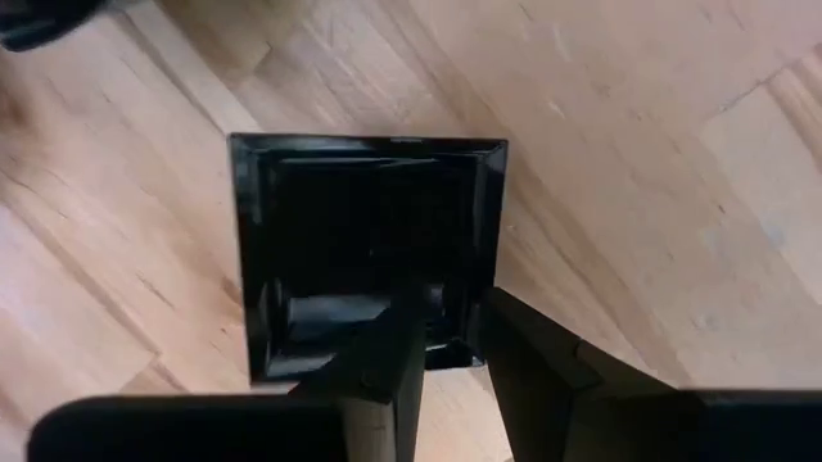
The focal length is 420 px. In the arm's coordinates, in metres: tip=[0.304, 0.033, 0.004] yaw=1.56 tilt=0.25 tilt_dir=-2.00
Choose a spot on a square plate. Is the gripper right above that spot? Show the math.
Square plate: pixel (370, 244)
Spot straight below the gripper: (464, 290)
Error right in the image ≈ -0.026 m
Error up in the image ≈ 0.013 m
Image right, in the arm's axes = (cos(yaw), sin(yaw)) = (cos(1.56), sin(1.56)) = (0.011, 1.000)
Image up, in the arm's axes = (-sin(yaw), cos(yaw)) = (-1.000, 0.011)
Move = error right * image right + error up * image up = -0.026 * (0.011, 1.000) + 0.013 * (-1.000, 0.011) = (-0.013, -0.026) m
Target = tip + move = (0.304, 0.033) + (-0.013, -0.026) = (0.291, 0.007) m
Distance to move = sqrt((-0.013)^2 + (-0.026)^2) = 0.029 m
Lined up (within 0.02 m)? 0.029 >= 0.02, so no
